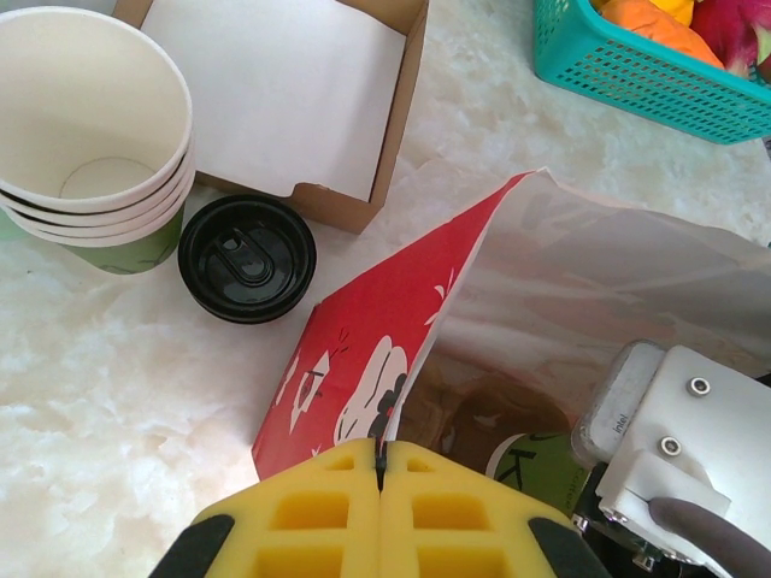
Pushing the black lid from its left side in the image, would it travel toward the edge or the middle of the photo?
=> The middle.
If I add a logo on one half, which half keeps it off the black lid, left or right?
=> Right.
